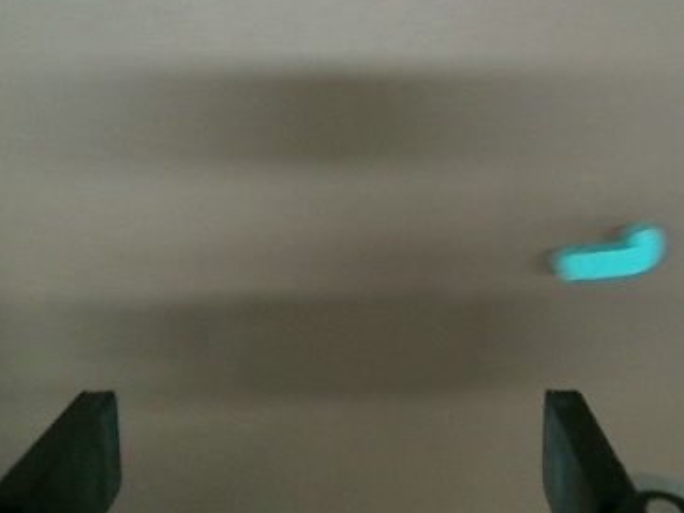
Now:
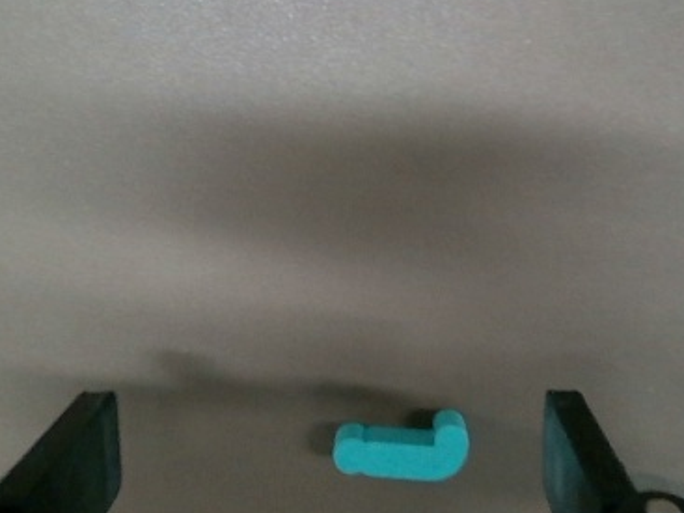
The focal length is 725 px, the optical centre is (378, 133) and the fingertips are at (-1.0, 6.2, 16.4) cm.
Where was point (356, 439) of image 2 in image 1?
[574, 254]
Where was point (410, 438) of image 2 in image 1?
[611, 247]
